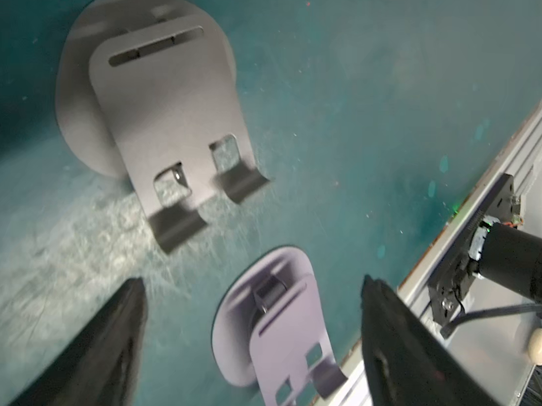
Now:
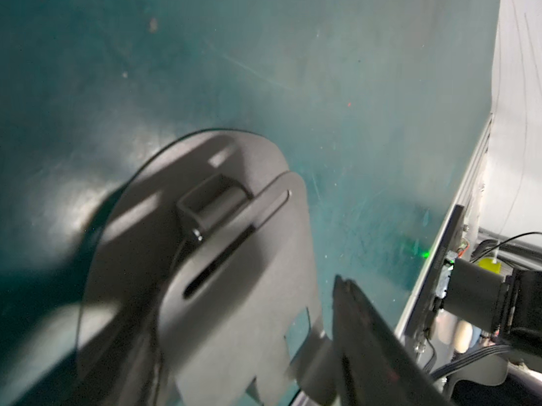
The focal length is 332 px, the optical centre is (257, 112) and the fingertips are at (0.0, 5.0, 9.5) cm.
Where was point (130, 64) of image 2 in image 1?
out of view
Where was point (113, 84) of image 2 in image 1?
out of view
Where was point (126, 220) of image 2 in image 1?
[86, 30]
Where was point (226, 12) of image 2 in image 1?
out of view
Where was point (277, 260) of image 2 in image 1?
[203, 90]
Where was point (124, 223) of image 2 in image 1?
[84, 31]
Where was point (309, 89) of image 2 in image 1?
out of view
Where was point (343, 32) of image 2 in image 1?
out of view
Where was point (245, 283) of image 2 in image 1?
[170, 90]
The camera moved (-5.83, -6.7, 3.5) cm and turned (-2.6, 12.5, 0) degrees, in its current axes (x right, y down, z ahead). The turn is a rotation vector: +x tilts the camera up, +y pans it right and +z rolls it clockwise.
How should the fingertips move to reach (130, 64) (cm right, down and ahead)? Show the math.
Match in image 1: out of view, so can't triangulate
Depth by eye ~ 7.8 cm
Right of the camera = (x - centre x) * depth / focal length = (130 - 257) * 7.8 / 332 = -3.0 cm
Down from the camera = (y - centre y) * depth / focal length = (64 - 112) * 7.8 / 332 = -1.1 cm
Offset = (right, down, depth) - fingertips = (-3.0, -1.1, 7.8) - (0.0, 5.0, 9.5) = (-3.0, -6.1, -1.7) cm
Would the fingertips close on that exact spot? no
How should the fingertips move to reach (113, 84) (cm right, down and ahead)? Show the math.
Match in image 1: out of view, so can't triangulate
Depth by eye ~ 7.6 cm
Right of the camera = (x - centre x) * depth / focal length = (113 - 257) * 7.6 / 332 = -3.3 cm
Down from the camera = (y - centre y) * depth / focal length = (84 - 112) * 7.6 / 332 = -0.6 cm
Offset = (right, down, depth) - fingertips = (-3.3, -0.6, 7.6) - (0.0, 5.0, 9.5) = (-3.3, -5.6, -1.9) cm
Would the fingertips close on that exact spot? no
